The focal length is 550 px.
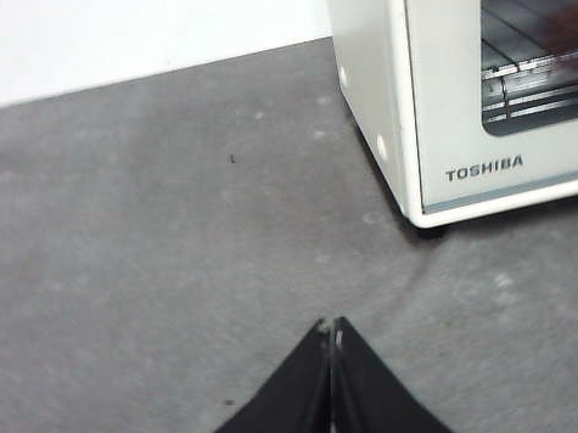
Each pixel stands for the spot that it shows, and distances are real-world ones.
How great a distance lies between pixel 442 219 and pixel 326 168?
147 mm

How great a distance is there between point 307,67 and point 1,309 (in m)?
0.392

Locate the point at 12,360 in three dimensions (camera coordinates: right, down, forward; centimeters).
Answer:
(-15.0, 7.9, 31.9)

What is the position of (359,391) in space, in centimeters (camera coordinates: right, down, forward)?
(1.1, 2.7, 8.7)

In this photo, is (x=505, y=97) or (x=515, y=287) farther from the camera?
(x=515, y=287)

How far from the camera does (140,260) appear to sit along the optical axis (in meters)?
0.373

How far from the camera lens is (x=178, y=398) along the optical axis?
0.895 feet

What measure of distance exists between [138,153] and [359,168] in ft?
0.707

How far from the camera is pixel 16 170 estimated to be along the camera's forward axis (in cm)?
53.6

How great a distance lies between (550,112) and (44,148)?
0.476m

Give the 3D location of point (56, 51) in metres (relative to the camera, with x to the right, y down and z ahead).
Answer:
(-0.274, -0.196, 0.677)

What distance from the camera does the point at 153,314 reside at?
0.327 m

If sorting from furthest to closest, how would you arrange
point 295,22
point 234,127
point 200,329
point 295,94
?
point 295,22, point 295,94, point 234,127, point 200,329

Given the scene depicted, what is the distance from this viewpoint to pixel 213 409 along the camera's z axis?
0.862 feet

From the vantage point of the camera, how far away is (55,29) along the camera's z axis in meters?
0.663

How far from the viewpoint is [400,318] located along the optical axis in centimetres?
28.3

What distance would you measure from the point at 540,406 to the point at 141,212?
0.305 m

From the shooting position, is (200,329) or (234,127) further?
(234,127)

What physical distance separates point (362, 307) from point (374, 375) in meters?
0.207

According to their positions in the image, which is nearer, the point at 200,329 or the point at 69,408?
the point at 69,408

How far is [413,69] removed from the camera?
0.814 ft

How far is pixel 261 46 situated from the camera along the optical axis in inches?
27.09

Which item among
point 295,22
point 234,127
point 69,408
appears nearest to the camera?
point 69,408
